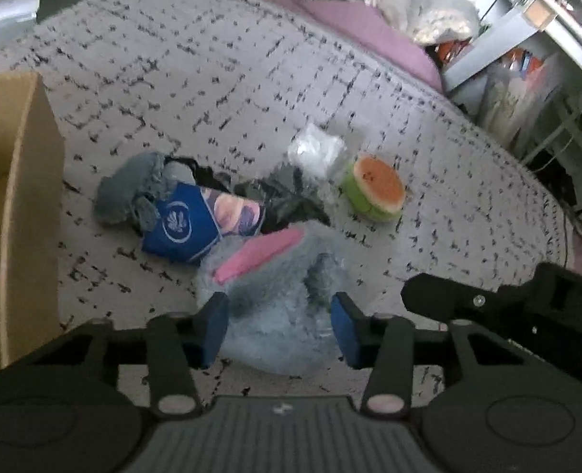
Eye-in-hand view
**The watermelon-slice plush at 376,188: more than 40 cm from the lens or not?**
no

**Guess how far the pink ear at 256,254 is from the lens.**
Estimated at 0.173 m.

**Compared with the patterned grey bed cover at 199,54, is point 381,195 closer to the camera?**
yes

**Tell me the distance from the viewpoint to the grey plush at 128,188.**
The depth is 0.222 m.

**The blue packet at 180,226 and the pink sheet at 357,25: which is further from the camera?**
The pink sheet is the more distant one.

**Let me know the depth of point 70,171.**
Its depth is about 0.232 m.

